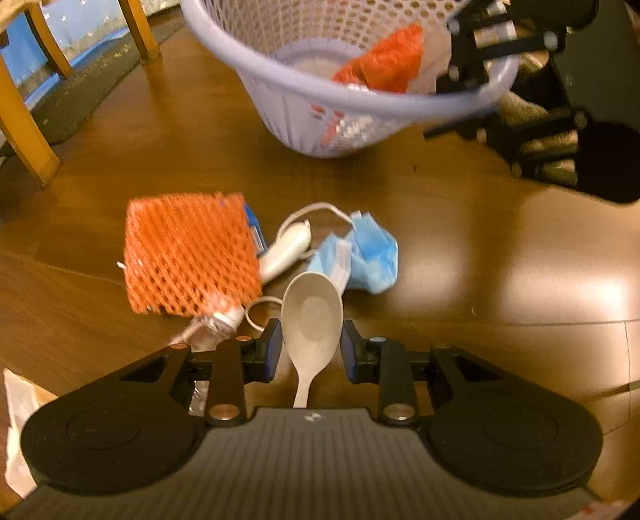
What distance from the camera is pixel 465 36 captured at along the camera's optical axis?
0.347 ft

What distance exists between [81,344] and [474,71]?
365mm

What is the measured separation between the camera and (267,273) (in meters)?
0.23

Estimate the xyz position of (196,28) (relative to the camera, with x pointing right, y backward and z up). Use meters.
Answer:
(-0.060, -0.109, 0.115)

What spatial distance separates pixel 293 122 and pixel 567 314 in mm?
348

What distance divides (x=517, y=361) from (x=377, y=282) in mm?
159

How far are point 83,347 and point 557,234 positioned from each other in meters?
0.54

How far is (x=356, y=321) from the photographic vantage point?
0.23 m

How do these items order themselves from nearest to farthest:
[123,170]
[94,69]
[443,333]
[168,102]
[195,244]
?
1. [195,244]
2. [443,333]
3. [123,170]
4. [168,102]
5. [94,69]

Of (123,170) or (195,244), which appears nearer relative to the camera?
(195,244)

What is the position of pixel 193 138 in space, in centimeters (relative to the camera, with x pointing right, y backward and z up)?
(-15.5, -33.5, 15.0)

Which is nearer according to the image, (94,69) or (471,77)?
(471,77)

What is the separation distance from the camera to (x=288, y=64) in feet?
1.00

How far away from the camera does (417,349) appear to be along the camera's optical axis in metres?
0.22

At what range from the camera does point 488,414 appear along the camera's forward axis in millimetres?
53

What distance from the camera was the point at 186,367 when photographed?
8.3 centimetres

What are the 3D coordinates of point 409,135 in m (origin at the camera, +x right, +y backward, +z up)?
(0.121, -0.346, 0.154)

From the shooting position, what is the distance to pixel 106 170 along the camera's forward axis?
314 millimetres

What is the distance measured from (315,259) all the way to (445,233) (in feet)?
0.45

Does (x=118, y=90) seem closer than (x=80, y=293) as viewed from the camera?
No

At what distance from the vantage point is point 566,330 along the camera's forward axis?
222 millimetres

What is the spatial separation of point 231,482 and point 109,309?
0.26 m

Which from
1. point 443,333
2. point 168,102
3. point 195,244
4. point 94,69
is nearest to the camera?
point 195,244
